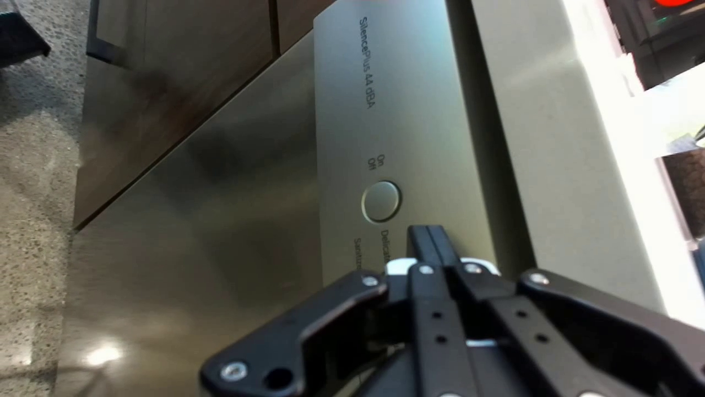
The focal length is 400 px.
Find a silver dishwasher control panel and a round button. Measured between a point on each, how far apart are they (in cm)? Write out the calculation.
Silver dishwasher control panel: at (407, 121), depth ≈ 20.1 cm
Round button: at (381, 201), depth ≈ 19.8 cm
Difference across the image ≈ 4.2 cm
Depth difference = 20.1 - 19.8 = 0.3 cm
Distance = √(difference across the image² + depth difference²) = √(4.2² + 0.3²) = 4.2 cm
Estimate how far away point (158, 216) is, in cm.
44.0
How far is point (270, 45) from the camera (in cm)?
33.0
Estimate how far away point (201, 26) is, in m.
0.43
